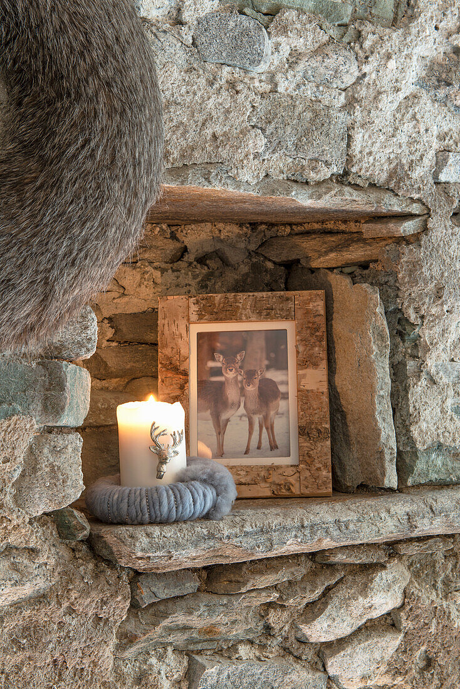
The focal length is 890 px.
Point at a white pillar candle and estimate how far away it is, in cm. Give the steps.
Location: (143, 441)
Opposite edges: (145, 486), (152, 397)
Apparent span = sqrt((152 - 145)^2 + (486 - 397)^2) = 89 px
Real span: about 9.5 cm
Depth = focal length * real span / apparent span = 890 * 9.5 / 89 = 95.0 cm
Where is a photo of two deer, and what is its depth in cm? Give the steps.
Location: (244, 393)
Opposite edges: (239, 331), (247, 457)
Apparent span = sqrt((247 - 239)^2 + (457 - 331)^2) = 126 px
Real span: about 15.2 cm
Depth = focal length * real span / apparent span = 890 * 15.2 / 126 = 107.4 cm
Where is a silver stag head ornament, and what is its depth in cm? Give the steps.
Location: (164, 448)
Opposite edges: (162, 477), (165, 428)
Apparent span = sqrt((165 - 162)^2 + (477 - 428)^2) = 49 px
Real span: about 5.1 cm
Depth = focal length * real span / apparent span = 890 * 5.1 / 49 = 92.6 cm
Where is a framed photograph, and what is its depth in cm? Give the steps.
Location: (252, 386)
Opposite edges: (206, 295), (309, 495)
Apparent span = sqrt((309 - 206)^2 + (495 - 295)^2) = 225 px
Real span: about 27.0 cm
Depth = focal length * real span / apparent span = 890 * 27.0 / 225 = 106.8 cm
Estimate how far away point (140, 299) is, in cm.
111.8
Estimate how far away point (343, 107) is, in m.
1.002
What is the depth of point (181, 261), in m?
1.130
